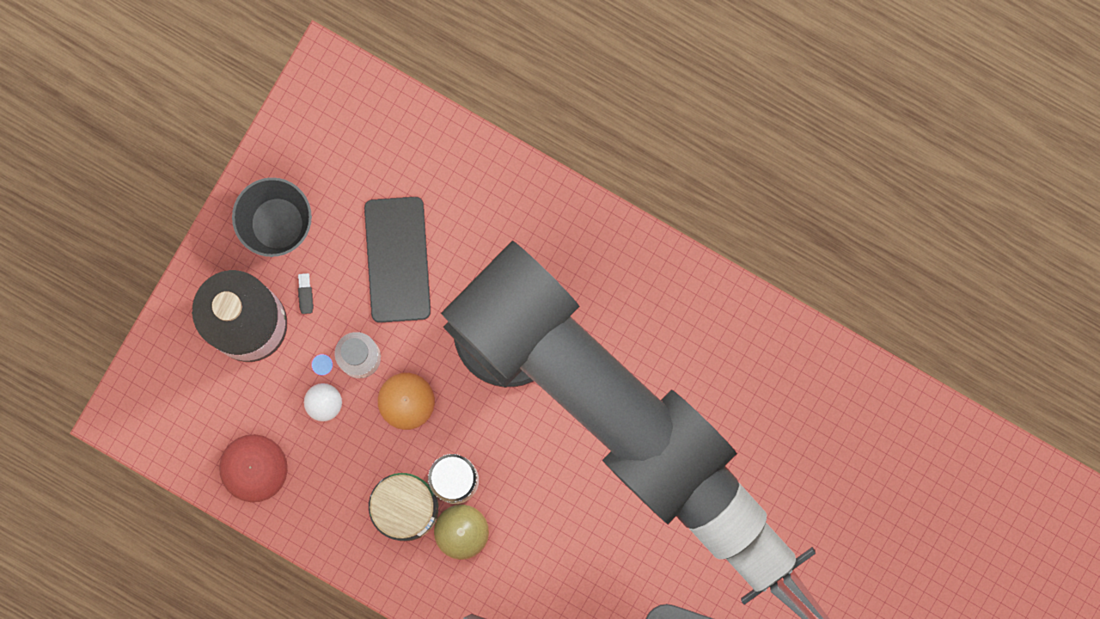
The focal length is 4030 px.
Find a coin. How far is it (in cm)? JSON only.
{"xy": [321, 364], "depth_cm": 457.2}
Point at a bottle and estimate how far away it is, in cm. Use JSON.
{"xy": [239, 315], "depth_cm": 428.6}
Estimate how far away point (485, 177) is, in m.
4.587
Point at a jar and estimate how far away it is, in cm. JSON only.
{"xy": [403, 507], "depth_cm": 445.2}
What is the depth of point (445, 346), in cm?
457.5
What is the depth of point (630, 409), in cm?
408.5
